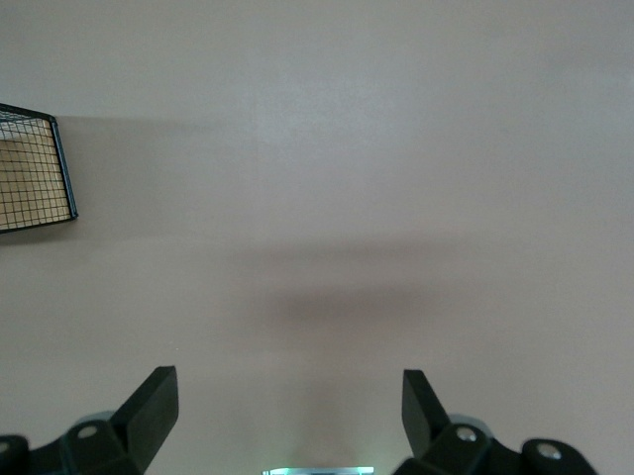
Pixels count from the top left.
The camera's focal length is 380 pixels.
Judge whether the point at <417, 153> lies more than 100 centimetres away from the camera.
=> nope
